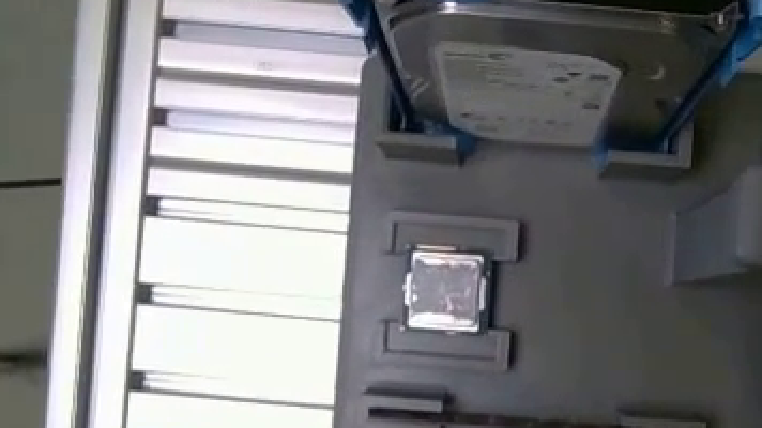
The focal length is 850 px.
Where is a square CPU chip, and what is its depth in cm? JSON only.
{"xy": [446, 289], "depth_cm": 35.8}
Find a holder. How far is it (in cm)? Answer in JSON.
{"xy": [495, 238], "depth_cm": 36.1}
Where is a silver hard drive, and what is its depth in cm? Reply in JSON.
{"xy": [549, 50], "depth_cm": 24.9}
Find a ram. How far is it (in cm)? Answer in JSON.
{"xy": [531, 422], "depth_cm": 36.8}
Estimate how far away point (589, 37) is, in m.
0.235
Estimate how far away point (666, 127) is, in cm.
32.1
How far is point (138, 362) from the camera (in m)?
0.377
